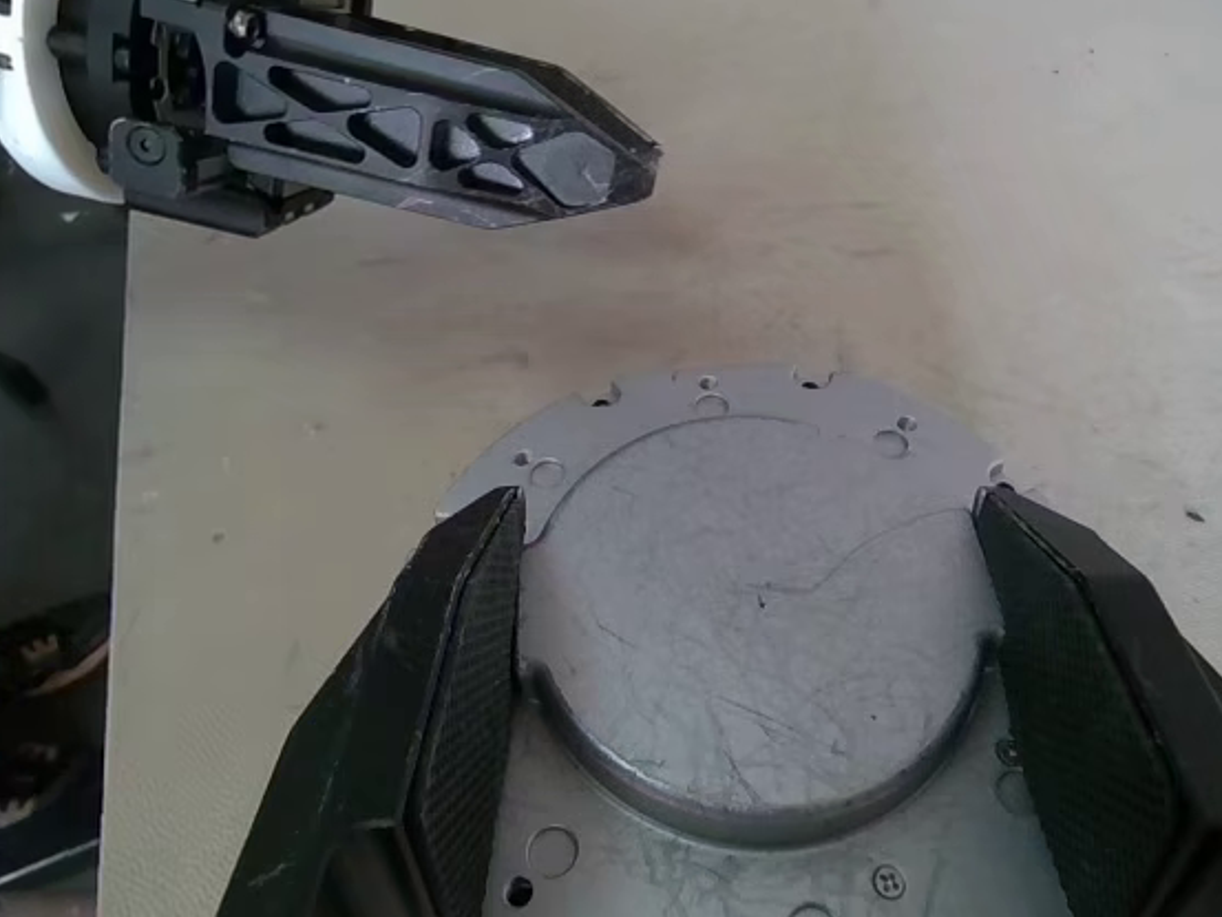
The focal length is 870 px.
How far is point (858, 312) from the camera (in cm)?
18.7
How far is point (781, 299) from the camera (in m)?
0.19
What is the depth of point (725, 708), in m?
0.09
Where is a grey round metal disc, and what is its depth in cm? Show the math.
Location: (761, 599)
Edges: (522, 606), (993, 606)
Apparent size = 993 - 522 = 471 px
Real size ≈ 5.2 cm
Depth = focal length × real size / apparent size = 870 × 5.2 / 471 = 9.6 cm
